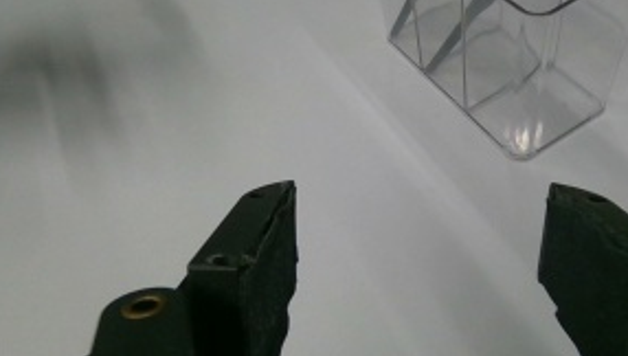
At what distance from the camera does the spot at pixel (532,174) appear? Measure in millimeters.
About 219 mm
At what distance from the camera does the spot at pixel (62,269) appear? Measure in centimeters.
About 26.7 cm
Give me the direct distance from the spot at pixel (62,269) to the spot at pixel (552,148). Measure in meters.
About 0.260 m
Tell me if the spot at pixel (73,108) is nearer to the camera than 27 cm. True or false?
False
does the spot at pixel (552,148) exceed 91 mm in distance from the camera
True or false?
True
